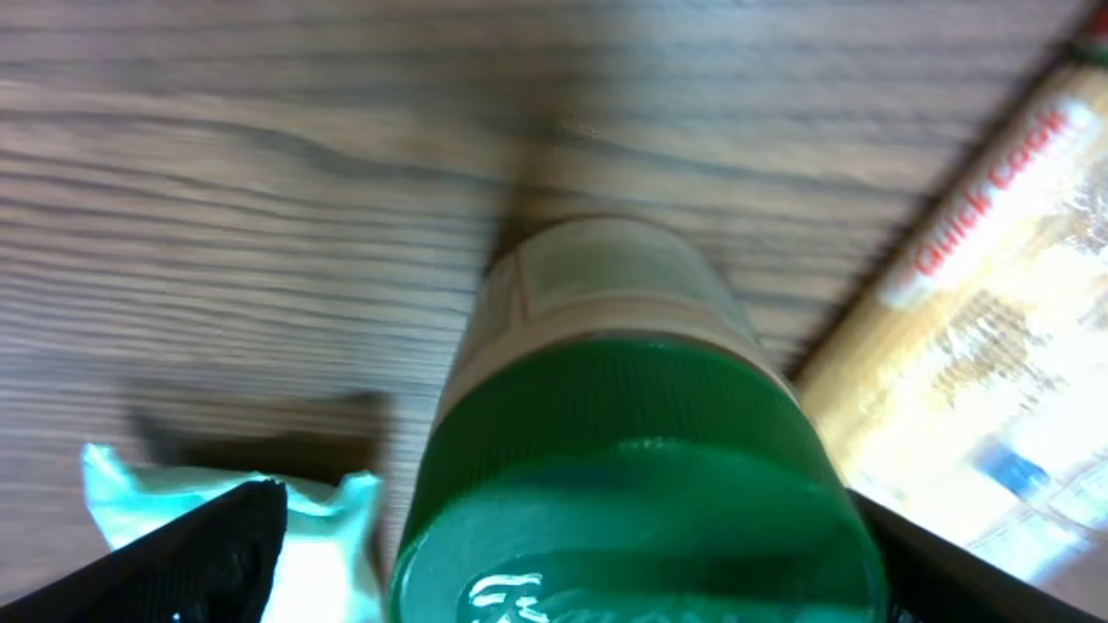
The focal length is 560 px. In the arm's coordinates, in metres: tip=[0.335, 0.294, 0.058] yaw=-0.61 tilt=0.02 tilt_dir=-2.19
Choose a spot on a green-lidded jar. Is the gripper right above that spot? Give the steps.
Green-lidded jar: at (632, 500)
Spot straight below the gripper: (550, 336)
Offset right in the picture ≈ 0.011 m
Offset up in the picture ≈ 0.023 m, ignoring height (the point only appears below the landing spot because of the viewpoint)
Picture right, in the arm's axes = (cos(yaw), sin(yaw)) = (cos(-0.61), sin(-0.61)) = (0.820, -0.573)
Picture up, in the arm's axes = (-sin(yaw), cos(yaw)) = (0.573, 0.820)
Move = offset right * picture right + offset up * picture up = 0.011 * (0.820, -0.573) + 0.023 * (0.573, 0.820) = (0.022, 0.013) m
New position = tip + move = (0.335, 0.294) + (0.022, 0.013) = (0.357, 0.307) m
Length of the move = sqrt(0.022^2 + 0.013^2) = 0.026 m
Lined up (within 0.02 m)? 0.026 >= 0.02, so no
